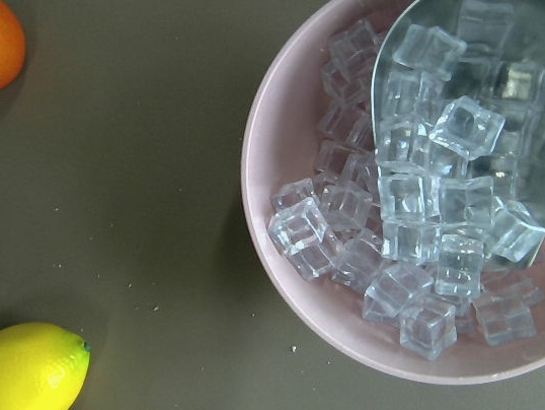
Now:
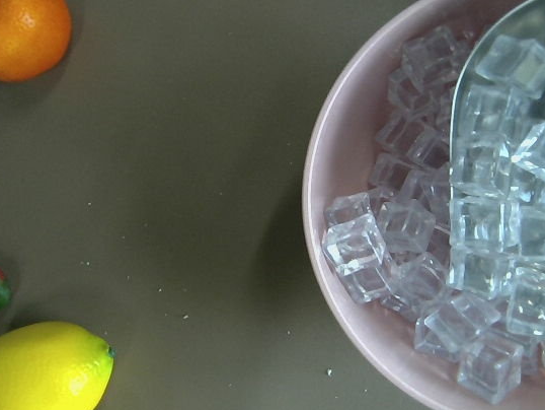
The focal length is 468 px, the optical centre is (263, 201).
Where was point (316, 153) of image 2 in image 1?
[252, 145]
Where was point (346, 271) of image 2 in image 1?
[293, 251]
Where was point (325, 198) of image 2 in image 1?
[271, 186]
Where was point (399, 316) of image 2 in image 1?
[350, 290]
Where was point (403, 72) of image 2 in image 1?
[333, 65]
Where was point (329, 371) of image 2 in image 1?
[294, 348]
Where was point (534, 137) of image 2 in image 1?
[446, 115]
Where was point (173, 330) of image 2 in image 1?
[145, 322]
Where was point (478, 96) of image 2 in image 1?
[398, 82]
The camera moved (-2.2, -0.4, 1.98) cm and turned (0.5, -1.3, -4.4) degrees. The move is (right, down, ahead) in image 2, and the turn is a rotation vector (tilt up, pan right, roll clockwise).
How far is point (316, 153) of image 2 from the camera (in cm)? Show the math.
In image 1: (252, 145)
Lens distortion: small
Corrected for the turn = (252, 145) rotated by (-0.5, 1.3, 4.4) degrees = (267, 149)
Shift in x = 267 − 316 = -49 px
Pixels from centre = 267 − 263 = 4 px
Depth = (focal length × move right − pixels from centre × move ahead) / shift = (468 × (-2.2) − 4 × 1.98) / (-49) = (-1029.6 − 7.92) / (-49) = -1037.52 / (-49) = 21.2 cm
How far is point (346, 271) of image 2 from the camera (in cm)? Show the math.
In image 1: (293, 251)
Lens distortion: small
Corrected for the turn = (293, 251) rotated by (-0.5, 1.3, 4.4) degrees = (300, 258)
Shift in x = 300 − 346 = -46 px
Pixels from centre = 300 − 263 = 37 px
Depth = (focal length × move right − pixels from centre × move ahead) / shift = (468 × (-2.2) − 37 × 1.98) / (-46) = (-1029.6 − 73.26) / (-46) = -1102.86 / (-46) = 24.0 cm
